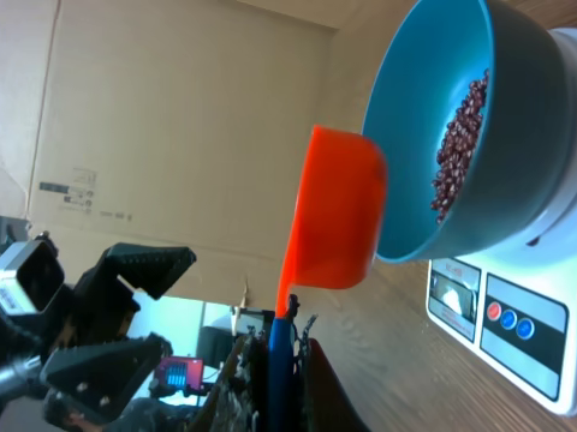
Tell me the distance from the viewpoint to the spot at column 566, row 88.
18.4 cm.
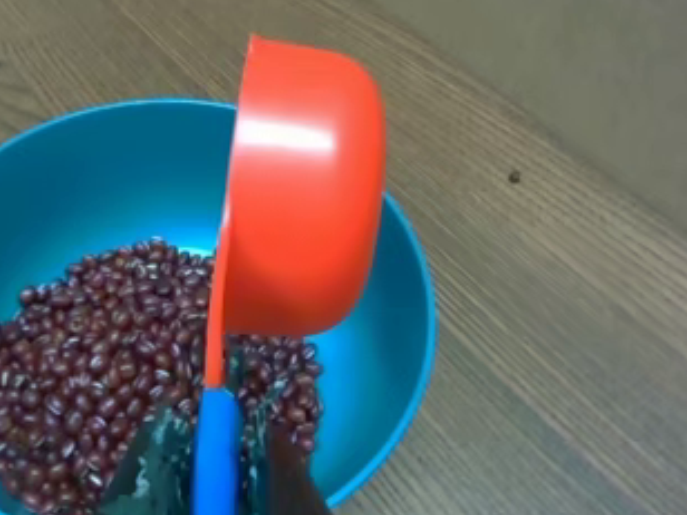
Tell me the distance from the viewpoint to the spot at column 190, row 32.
47.5 cm.
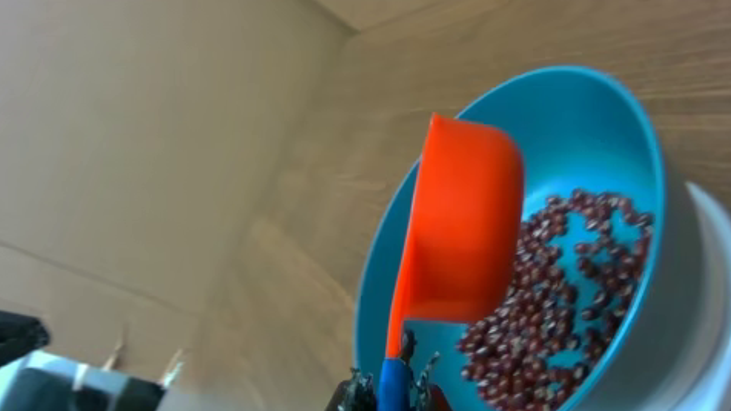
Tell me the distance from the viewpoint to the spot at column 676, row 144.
26.2 cm.
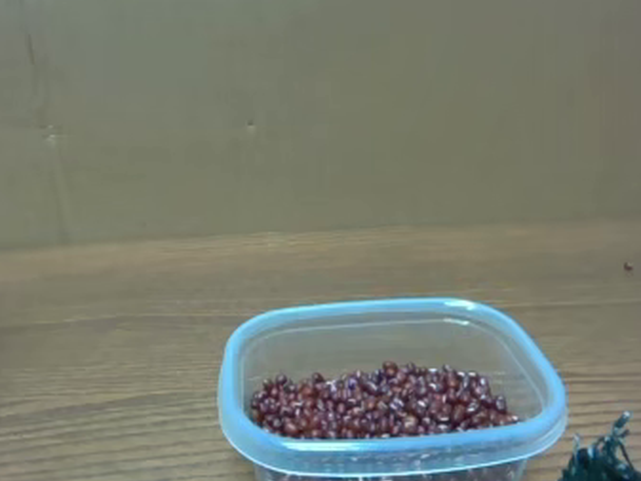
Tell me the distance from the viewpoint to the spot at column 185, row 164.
59.4 cm.
